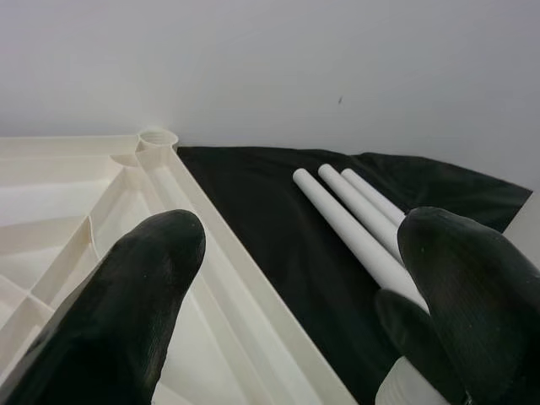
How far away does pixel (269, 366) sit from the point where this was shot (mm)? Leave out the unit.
232
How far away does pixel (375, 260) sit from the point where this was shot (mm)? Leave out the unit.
352
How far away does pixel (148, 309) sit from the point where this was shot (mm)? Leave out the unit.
66
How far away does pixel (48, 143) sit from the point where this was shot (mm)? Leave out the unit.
363
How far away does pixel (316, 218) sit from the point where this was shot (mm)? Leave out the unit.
429
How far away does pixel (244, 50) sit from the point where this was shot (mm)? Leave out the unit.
429
